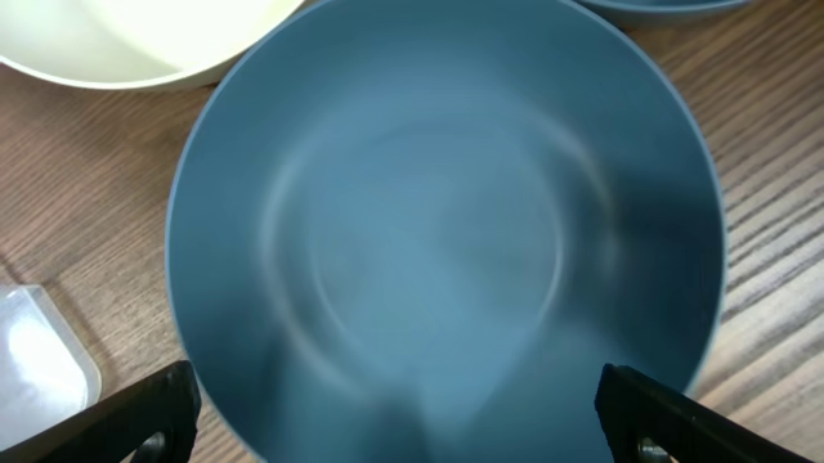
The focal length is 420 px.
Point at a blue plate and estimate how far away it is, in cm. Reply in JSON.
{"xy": [444, 233], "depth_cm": 19.4}
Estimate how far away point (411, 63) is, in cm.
17.8
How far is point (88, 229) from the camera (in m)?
0.21
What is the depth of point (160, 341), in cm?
20.5
